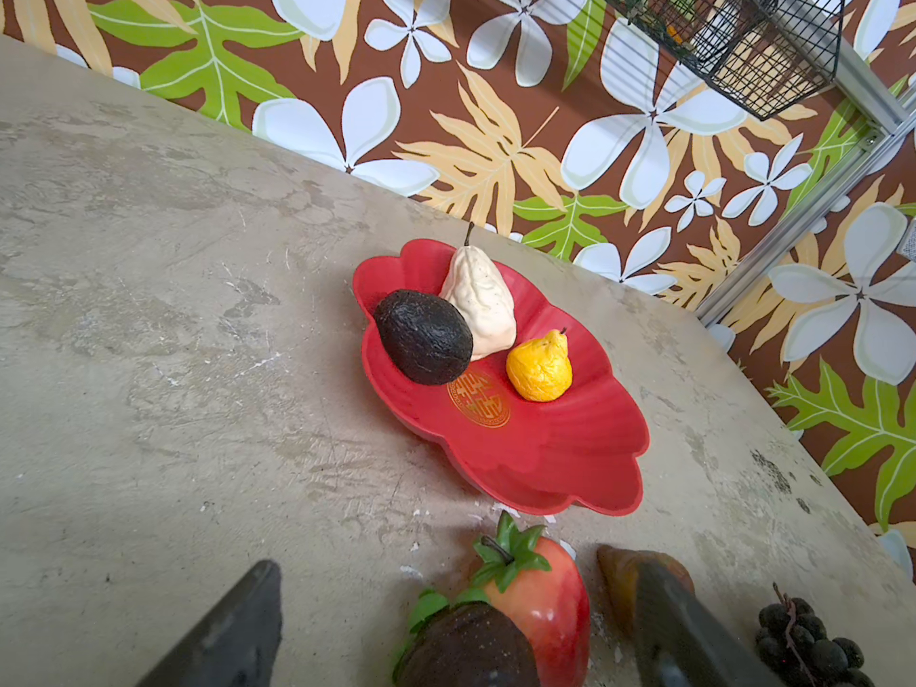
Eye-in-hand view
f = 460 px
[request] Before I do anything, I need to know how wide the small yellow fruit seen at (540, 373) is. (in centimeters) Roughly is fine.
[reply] 5 cm.
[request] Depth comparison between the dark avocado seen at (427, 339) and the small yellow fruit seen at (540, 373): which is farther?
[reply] The small yellow fruit.
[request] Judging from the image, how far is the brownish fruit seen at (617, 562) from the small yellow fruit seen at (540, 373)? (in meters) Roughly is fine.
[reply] 0.14 m.
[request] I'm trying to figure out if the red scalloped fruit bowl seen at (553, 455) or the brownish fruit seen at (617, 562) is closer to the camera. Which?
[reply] The brownish fruit.
